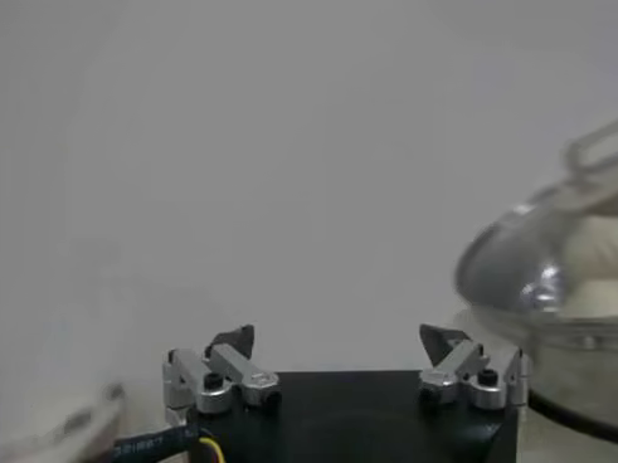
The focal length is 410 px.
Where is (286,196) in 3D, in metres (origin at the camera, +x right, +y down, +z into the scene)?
(-0.033, -0.051, 0.610)

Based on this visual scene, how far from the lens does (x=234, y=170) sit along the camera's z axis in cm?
60.9

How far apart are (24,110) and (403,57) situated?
1.817 feet

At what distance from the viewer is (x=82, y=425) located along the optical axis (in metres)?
0.621

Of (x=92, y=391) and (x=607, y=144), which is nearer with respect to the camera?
(x=607, y=144)

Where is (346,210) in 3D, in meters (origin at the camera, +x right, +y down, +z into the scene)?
(0.056, -0.031, 0.610)

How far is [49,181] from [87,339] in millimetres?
244

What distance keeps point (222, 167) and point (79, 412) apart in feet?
1.456

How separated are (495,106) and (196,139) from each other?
43.3 centimetres

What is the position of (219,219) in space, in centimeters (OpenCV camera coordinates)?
(-13.2, -1.8, 61.6)

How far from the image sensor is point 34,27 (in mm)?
594

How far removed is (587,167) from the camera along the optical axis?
591mm

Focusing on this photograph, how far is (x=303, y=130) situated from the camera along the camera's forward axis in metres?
0.600

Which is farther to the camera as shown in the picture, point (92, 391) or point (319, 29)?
point (92, 391)

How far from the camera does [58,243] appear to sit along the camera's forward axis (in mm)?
626

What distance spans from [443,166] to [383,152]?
9.1 centimetres

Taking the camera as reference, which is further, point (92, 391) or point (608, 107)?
point (92, 391)

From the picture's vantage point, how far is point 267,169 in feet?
1.991

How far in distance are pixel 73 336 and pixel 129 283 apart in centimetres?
12.3

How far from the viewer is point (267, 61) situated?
58.9cm

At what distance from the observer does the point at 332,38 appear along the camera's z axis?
578 millimetres
